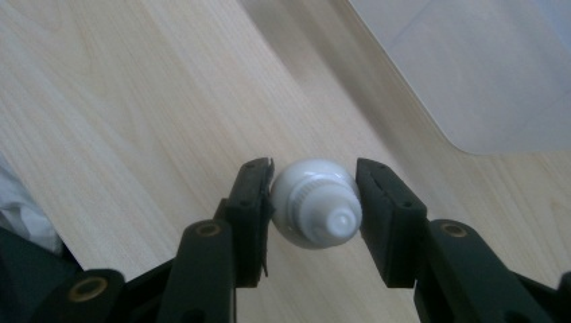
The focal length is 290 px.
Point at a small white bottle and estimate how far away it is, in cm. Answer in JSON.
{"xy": [314, 194], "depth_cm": 7.9}
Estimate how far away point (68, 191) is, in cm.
16.0
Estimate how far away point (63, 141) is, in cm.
16.1
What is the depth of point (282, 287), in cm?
16.9
